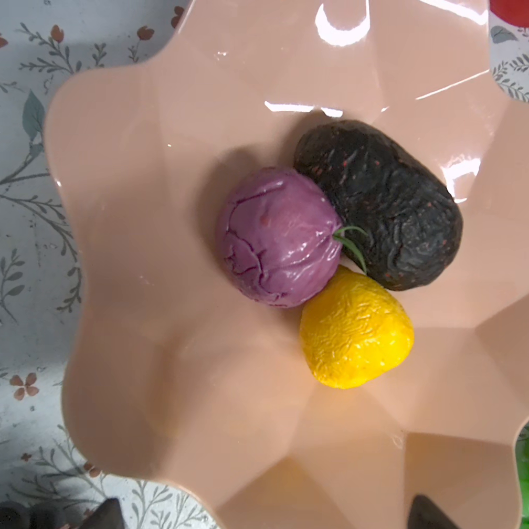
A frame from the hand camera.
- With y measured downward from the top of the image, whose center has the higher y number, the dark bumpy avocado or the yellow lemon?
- the yellow lemon
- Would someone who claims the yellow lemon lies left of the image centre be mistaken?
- yes
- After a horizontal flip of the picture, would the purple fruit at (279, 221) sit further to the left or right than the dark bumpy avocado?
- right
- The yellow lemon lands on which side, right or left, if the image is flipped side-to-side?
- left
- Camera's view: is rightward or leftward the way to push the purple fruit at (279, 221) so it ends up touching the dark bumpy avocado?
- rightward
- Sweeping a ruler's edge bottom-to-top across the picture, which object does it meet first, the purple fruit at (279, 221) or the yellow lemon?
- the yellow lemon
